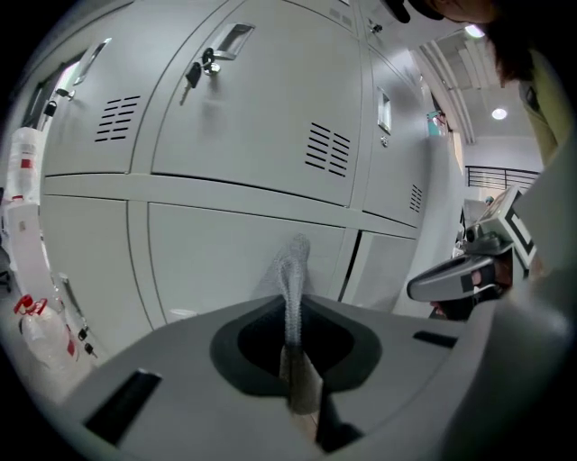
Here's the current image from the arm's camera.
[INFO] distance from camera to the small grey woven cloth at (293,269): 101 millimeters.
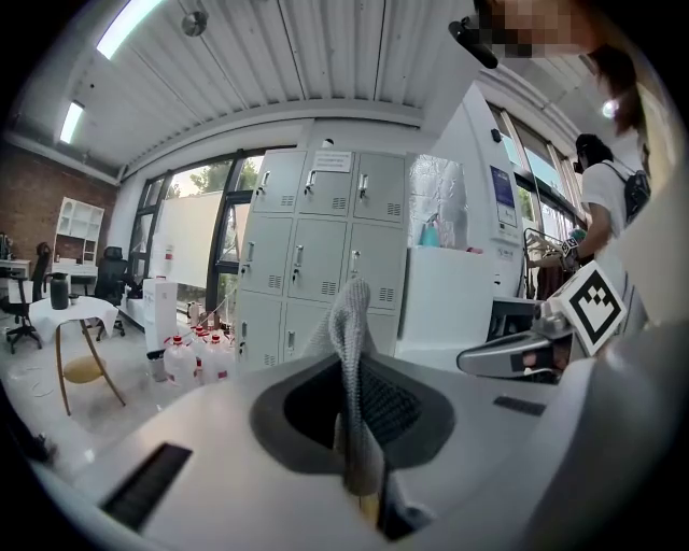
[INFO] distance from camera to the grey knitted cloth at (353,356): 94 millimeters.
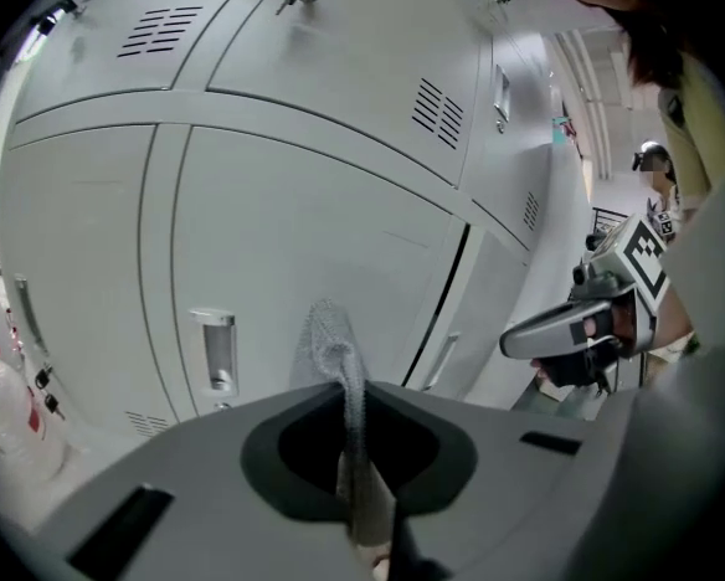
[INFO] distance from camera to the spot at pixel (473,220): 221 millimeters.
